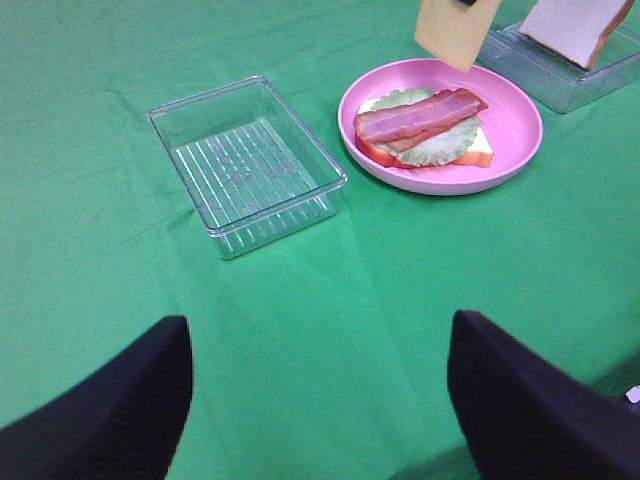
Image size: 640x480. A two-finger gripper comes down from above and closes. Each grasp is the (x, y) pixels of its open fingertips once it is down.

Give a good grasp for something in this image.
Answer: [[173, 198], [200, 188]]

